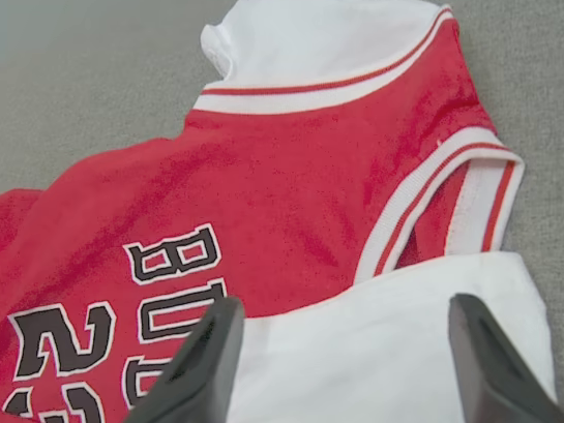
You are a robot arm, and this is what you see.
Question: I want to know how far the point at (176, 30) is from the point at (272, 276). In millimetres, please. Reply in plain English.
Answer: It comes to 265 millimetres.

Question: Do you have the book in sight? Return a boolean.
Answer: False

Question: Quick one: depth of the point at (42, 236), in millimetres? Reply in plain English.
Answer: The depth is 318 millimetres.

Question: Distance between the red basketball jersey near (298, 173) and the point at (123, 194) please
In millimetres, please. Reply in plain English. Write skip for anything that's not in the picture.
Answer: My estimate is 106 millimetres.

